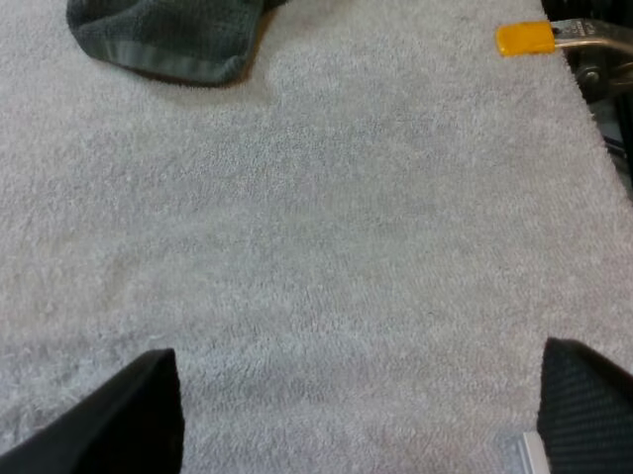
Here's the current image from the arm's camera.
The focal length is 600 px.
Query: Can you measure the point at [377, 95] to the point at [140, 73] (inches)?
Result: approx. 7.0in
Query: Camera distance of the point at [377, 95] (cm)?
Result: approx. 39.5cm
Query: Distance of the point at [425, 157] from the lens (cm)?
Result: approx. 35.8cm
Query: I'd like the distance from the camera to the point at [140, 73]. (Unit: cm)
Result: approx. 44.7cm
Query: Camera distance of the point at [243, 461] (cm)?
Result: approx. 27.3cm
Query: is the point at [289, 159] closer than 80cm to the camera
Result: yes
